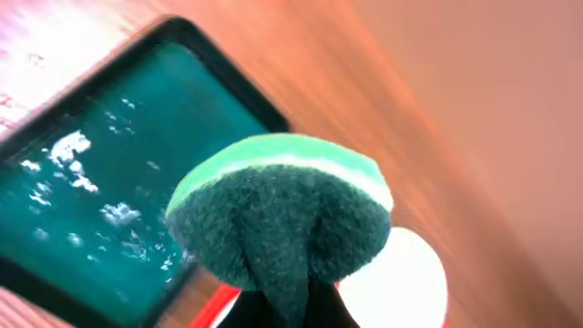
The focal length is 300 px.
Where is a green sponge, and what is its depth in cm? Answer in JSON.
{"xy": [278, 212], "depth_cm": 6.9}
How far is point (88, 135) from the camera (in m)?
0.27
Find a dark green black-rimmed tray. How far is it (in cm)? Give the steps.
Position in the image: (97, 160)
Endpoints: (33, 301), (210, 41)
Span in the image = √((210 - 33)² + (301 - 41)²) = 315 px
Physical span ≈ 29.6 cm
Depth = focal length · physical span / span in the image = 300 · 29.6 / 315 = 28.2 cm
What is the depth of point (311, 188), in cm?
6.7
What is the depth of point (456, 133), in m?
0.53
